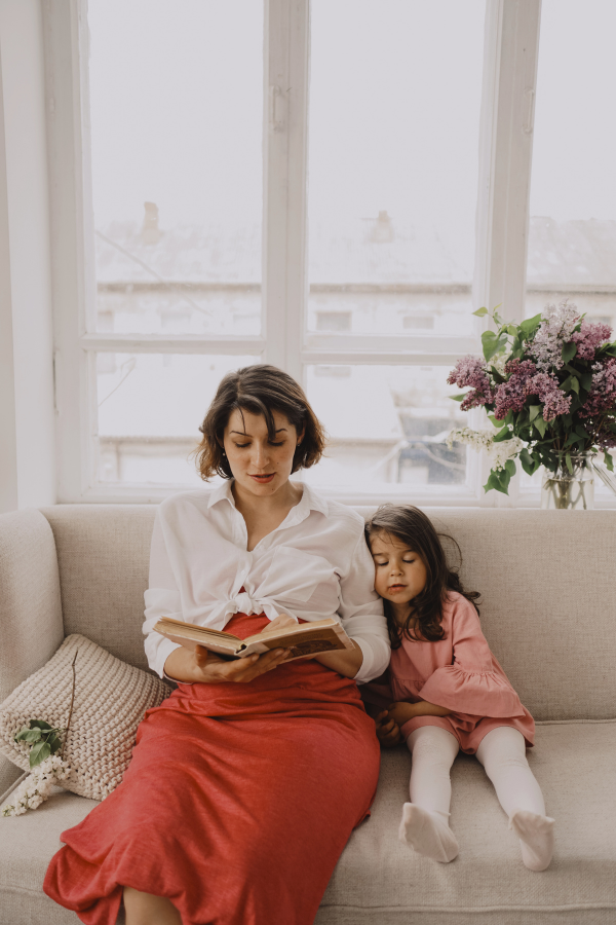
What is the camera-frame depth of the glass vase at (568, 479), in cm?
182.2
